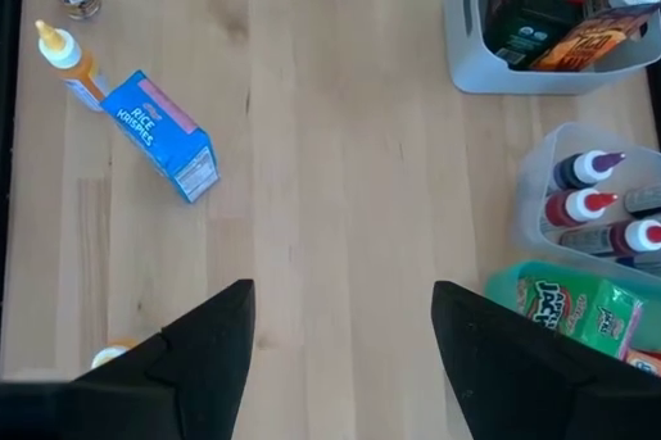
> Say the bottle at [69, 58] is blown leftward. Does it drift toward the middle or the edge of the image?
the edge
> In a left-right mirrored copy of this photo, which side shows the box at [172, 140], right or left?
right
